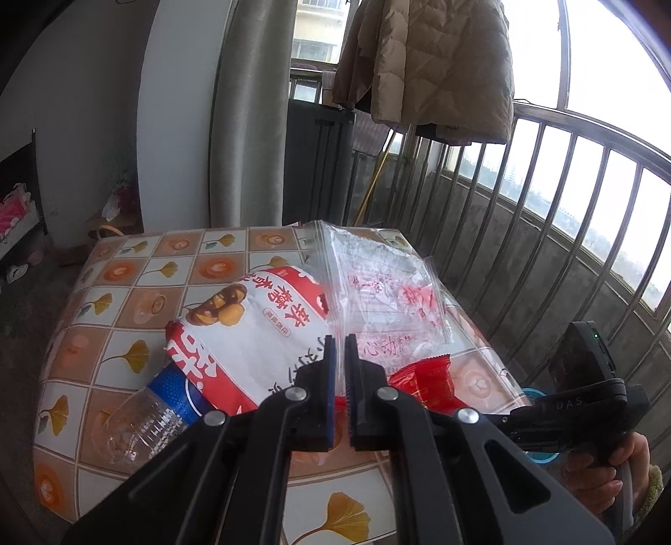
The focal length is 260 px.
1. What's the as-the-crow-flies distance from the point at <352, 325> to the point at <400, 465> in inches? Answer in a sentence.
The vector from the point at <352, 325> to the point at <400, 465> has a length of 3.6 inches.
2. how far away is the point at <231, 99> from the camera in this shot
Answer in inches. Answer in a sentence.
Measured from the camera, the point at <231, 99> is 22.7 inches away.
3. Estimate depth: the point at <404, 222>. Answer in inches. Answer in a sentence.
Along the camera's viewing axis, the point at <404, 222> is 62.1 inches out.
